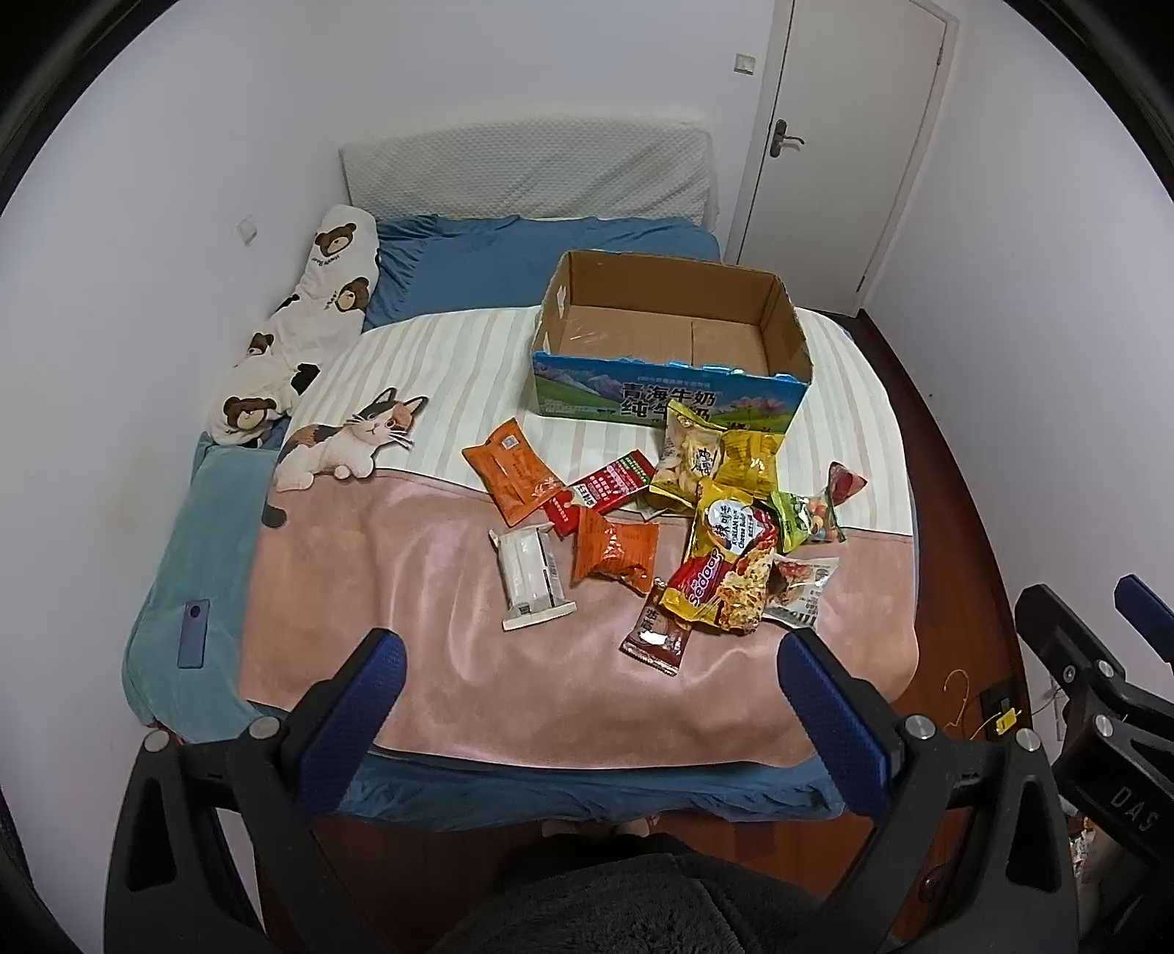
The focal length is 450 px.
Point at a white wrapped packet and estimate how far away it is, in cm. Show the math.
Pixel: (533, 569)
Edges: (527, 527), (539, 624)
Apparent size = √((539 − 527)² + (624 − 527)²) = 98 px
Real size ≈ 10.6 cm
Depth = focal length × real size / apparent size = 450 × 10.6 / 98 = 48.7 cm
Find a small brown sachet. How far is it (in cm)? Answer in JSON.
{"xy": [657, 632], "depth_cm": 46.0}
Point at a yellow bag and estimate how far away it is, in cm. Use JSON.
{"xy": [749, 459], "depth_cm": 52.6}
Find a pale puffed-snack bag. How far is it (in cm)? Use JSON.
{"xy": [687, 452], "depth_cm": 52.0}
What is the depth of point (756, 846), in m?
0.959
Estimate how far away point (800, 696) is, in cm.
10.4
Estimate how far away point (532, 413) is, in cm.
57.0
